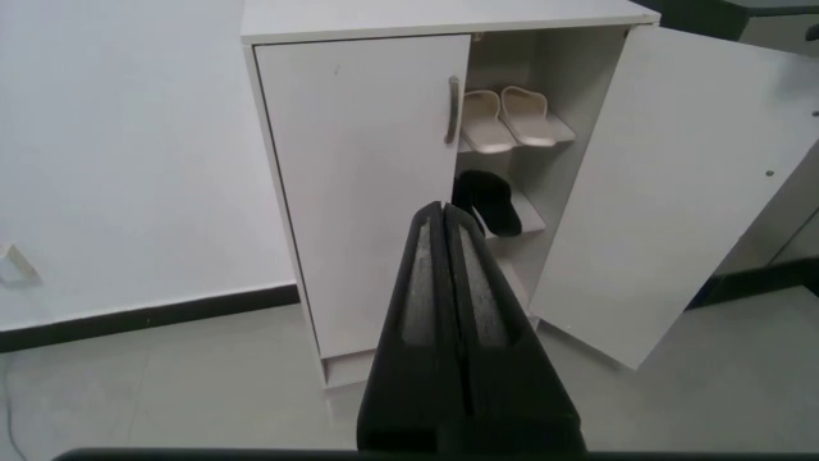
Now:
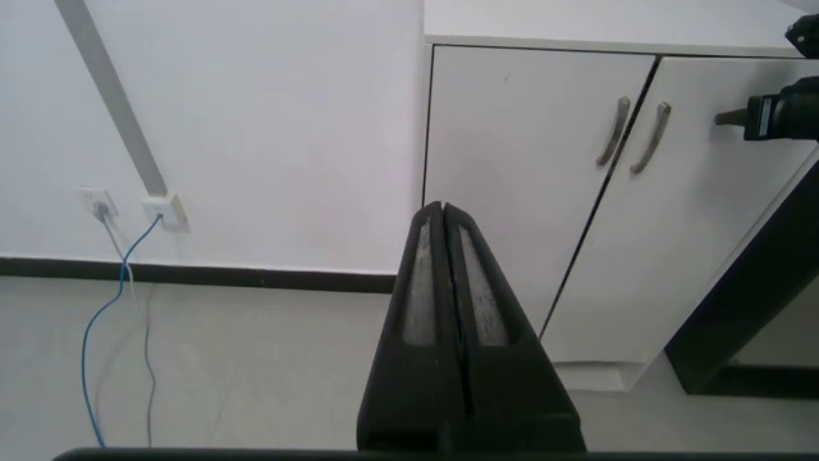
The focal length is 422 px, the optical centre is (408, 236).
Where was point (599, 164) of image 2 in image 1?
[447, 142]
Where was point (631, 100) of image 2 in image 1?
[460, 78]
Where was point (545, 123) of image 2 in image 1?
[387, 110]
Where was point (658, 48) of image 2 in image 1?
[472, 27]
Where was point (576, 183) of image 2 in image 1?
[432, 164]
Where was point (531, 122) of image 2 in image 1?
[373, 111]
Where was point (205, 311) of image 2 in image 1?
[83, 369]
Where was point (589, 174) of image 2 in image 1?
[440, 153]
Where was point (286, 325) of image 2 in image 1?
[183, 362]
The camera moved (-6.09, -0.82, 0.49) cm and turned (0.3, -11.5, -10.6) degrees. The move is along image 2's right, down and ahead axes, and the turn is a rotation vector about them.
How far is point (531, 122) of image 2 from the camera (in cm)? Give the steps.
In image 1: (373, 111)
Lens distortion: small
Without the rotation = (373, 111) rotated by (-0.3, 11.5, 10.6) degrees = (481, 116)
Disparity in x = 481 - 531 = -50 px
Pixels from centre = 481 - 408 = 73 px
Depth = (focal length * move right - pixels from centre * move ahead) / disparity = (422 * (-6.09) - 73 * 0.49) / (-50) = (-2569.98 - 35.77) / (-50) = -2605.75 / (-50) = 52.1 cm
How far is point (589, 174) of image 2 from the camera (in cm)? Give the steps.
In image 1: (440, 153)
Lens distortion: small
Without the rotation = (440, 153) rotated by (-0.3, 11.5, 10.6) degrees = (543, 168)
Disparity in x = 543 - 589 = -46 px
Pixels from centre = 543 - 408 = 135 px
Depth = (focal length * move right - pixels from centre * move ahead) / disparity = (422 * (-6.09) - 135 * 0.49) / (-46) = (-2569.98 - 66.15) / (-46) = -2636.13 / (-46) = 57.3 cm
